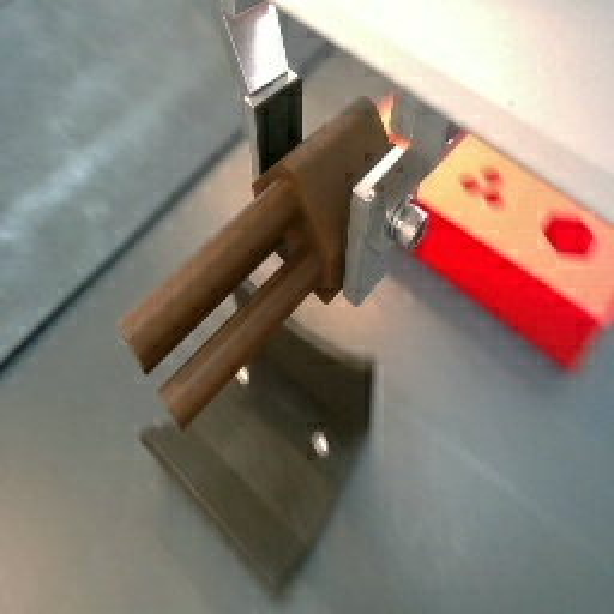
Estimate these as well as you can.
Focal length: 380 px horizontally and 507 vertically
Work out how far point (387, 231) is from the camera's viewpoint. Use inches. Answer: 4.5 inches
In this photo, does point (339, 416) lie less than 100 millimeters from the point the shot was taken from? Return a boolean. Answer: false
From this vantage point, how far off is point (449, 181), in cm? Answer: 31.7 centimeters
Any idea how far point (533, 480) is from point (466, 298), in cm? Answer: 11.8 centimeters
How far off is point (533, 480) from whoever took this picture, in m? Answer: 0.246 meters
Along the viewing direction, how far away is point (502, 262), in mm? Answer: 278 millimeters
